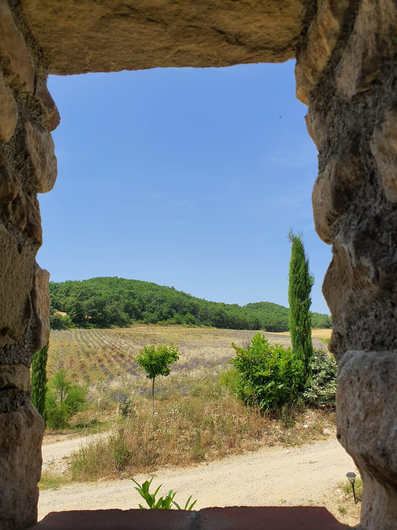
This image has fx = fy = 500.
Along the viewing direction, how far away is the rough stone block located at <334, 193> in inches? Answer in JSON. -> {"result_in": 35.9}
